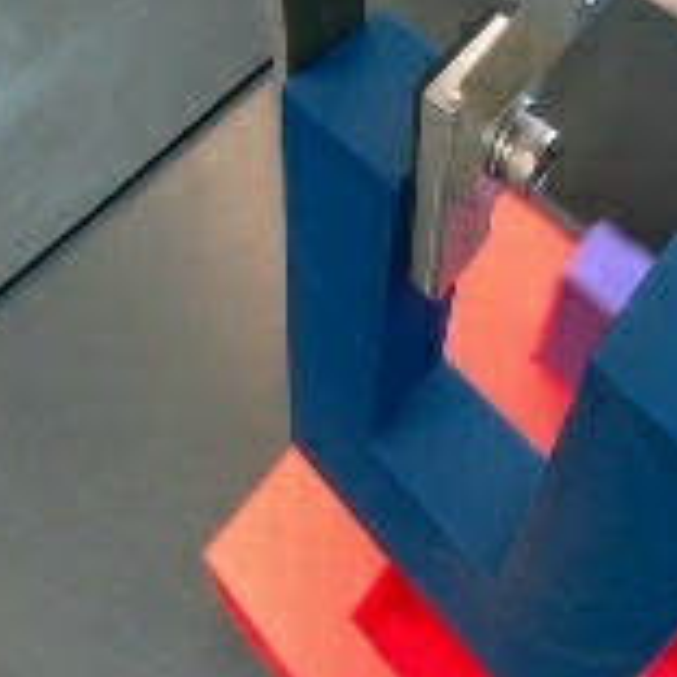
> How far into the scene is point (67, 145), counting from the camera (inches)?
It's about 17.9 in away.
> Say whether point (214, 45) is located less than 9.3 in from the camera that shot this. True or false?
false
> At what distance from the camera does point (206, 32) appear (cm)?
Its depth is about 50.1 cm.
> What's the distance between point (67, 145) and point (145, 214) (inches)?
approx 2.4 in
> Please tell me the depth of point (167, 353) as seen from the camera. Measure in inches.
Looks like 16.4 in.
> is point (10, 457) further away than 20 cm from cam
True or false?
true
